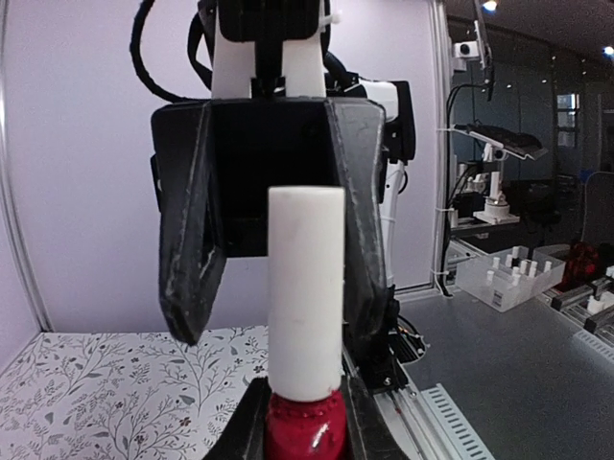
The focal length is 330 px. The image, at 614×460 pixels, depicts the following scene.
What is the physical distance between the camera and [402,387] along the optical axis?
0.446 meters

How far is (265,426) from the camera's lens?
65 millimetres

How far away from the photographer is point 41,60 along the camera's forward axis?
505 millimetres

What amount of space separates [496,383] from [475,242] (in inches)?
32.34

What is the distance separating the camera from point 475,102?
135.29 inches

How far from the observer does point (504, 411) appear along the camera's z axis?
0.359m

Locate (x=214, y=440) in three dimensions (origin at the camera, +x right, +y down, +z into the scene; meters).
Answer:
(-0.122, 0.294, 0.370)

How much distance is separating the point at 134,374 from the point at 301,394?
582 millimetres

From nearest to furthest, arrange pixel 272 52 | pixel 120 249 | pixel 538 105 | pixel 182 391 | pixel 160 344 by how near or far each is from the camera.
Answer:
pixel 272 52
pixel 182 391
pixel 160 344
pixel 120 249
pixel 538 105

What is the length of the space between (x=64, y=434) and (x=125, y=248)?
41.1 centimetres

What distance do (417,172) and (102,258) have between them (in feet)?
2.417

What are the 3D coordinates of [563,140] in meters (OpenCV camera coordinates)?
(3.615, -1.187, 3.456)

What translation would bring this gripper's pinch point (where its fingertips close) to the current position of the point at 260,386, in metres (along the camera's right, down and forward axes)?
(-0.012, -0.009, -0.015)

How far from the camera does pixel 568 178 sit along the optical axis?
11.097 feet

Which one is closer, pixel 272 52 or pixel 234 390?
pixel 272 52

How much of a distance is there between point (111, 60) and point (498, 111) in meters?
4.214

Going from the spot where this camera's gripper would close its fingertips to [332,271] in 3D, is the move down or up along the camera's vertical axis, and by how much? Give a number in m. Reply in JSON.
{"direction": "up", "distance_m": 0.043}

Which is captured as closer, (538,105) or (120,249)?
(120,249)

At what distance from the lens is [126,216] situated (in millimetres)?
627

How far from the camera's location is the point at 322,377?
0.063m

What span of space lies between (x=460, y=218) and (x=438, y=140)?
0.679 m

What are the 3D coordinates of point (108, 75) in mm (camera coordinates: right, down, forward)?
(-404, -312, 547)

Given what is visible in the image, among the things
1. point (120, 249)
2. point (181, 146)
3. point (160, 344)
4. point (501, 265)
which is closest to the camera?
point (181, 146)

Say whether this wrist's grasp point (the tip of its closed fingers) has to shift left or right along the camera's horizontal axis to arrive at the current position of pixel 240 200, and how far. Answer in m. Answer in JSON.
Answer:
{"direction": "left", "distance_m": 0.027}

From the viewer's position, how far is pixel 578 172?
11.372 ft

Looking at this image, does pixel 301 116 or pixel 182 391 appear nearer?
pixel 301 116

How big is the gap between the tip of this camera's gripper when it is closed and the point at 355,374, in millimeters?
455
